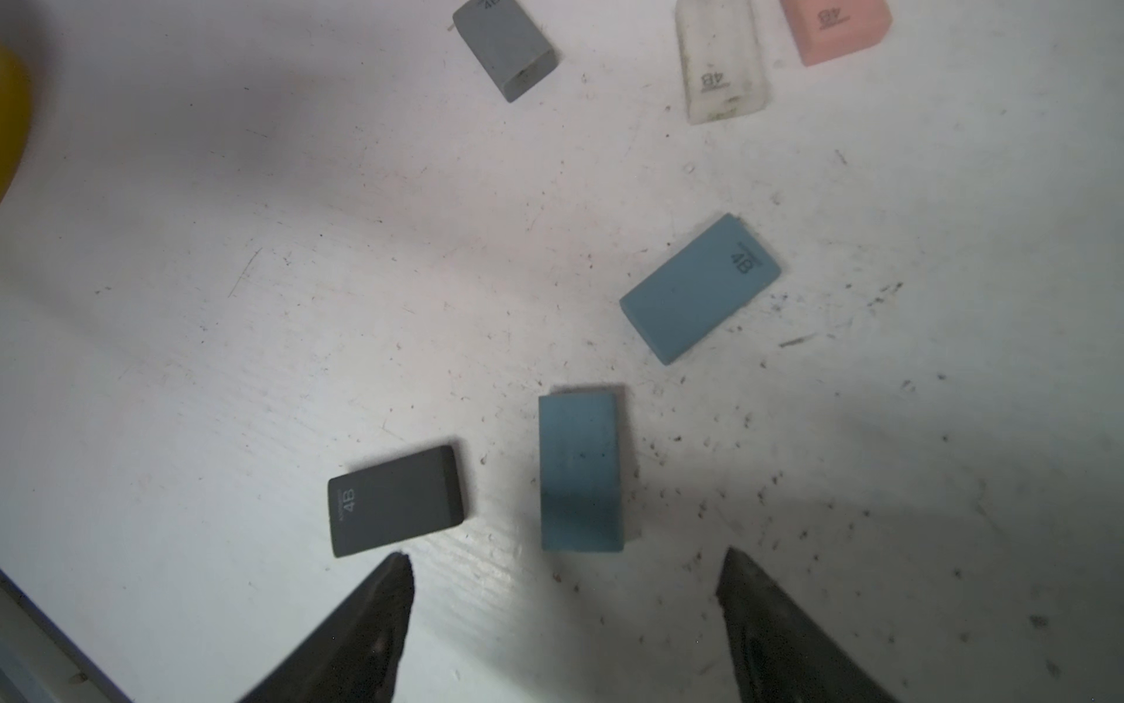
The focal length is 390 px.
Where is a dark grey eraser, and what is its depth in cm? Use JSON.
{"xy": [501, 35], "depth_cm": 15.9}
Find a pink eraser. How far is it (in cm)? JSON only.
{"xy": [837, 27], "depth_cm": 13.1}
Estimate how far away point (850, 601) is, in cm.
11.0
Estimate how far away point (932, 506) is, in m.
0.11
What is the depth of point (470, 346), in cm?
14.7
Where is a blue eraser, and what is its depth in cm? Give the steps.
Position in the image: (723, 269)
Edges: (641, 335), (757, 242)
Size in pixels = √((757 − 641)² + (335 − 242)²) = 149 px
Real size ≈ 4.5 cm
Distance = focal length × real size ÷ size in pixels = 390 × 4.5 ÷ 149 = 11.8 cm
